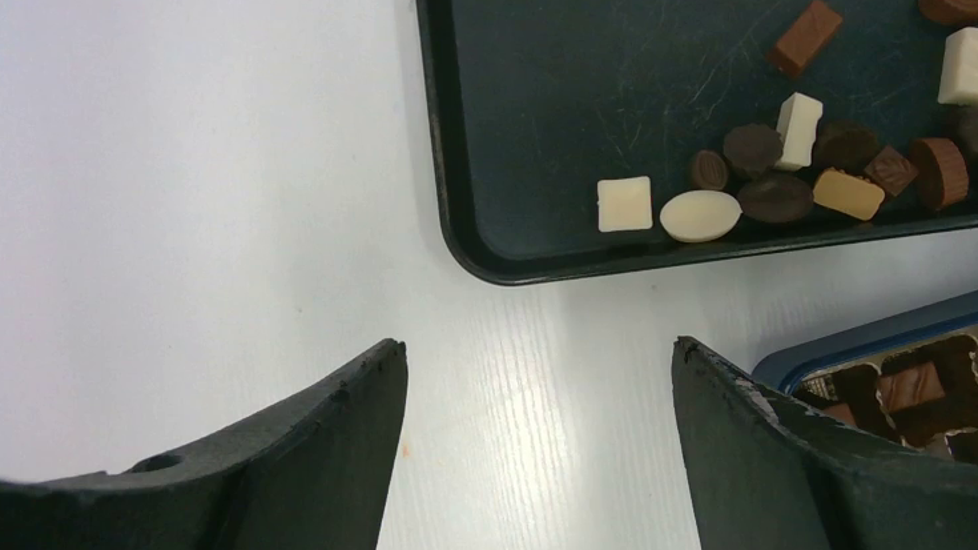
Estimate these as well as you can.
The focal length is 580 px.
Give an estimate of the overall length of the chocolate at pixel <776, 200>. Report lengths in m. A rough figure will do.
0.04 m

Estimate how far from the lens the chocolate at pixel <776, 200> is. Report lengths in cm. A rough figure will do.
29 cm

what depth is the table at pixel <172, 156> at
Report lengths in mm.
351 mm

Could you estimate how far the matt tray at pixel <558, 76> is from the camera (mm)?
324 mm

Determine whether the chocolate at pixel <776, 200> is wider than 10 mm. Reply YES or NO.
YES

